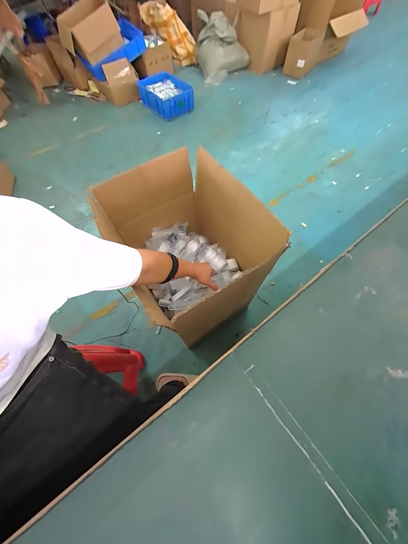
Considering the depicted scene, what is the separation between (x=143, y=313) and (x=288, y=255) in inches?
35.11

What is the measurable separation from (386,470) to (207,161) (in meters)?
0.755

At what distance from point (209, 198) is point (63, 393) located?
29.32 inches

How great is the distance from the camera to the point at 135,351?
934mm

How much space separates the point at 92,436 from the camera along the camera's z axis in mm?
374

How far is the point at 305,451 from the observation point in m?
0.210

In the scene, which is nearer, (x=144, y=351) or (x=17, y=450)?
(x=17, y=450)

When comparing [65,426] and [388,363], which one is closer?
[388,363]

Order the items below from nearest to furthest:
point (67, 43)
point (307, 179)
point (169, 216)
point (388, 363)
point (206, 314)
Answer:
point (388, 363)
point (206, 314)
point (169, 216)
point (307, 179)
point (67, 43)

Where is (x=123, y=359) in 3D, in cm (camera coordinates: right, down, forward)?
(-32.0, 35.1, 79.4)

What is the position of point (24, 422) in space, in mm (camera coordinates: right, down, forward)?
(-323, 272, 358)

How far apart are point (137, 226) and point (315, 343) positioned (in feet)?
2.462

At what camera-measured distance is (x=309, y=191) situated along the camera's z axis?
1391mm

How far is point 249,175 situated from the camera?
5.028 ft

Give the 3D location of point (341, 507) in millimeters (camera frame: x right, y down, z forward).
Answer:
(133, 228, 192)

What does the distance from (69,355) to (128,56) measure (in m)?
2.656

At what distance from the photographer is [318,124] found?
1701mm

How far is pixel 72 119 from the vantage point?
1.942m

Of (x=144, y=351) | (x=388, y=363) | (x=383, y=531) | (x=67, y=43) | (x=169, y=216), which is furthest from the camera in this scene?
(x=67, y=43)

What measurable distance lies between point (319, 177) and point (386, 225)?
1.370m

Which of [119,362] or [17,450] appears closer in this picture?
[17,450]

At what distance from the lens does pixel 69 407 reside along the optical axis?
1.271 ft

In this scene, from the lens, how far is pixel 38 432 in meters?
0.359
